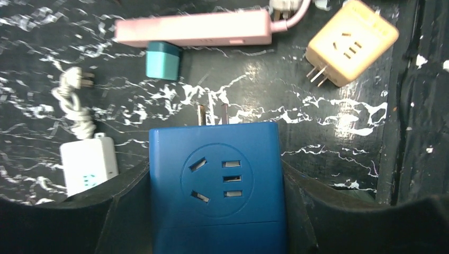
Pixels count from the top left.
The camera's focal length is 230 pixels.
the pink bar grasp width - 4 centimetres
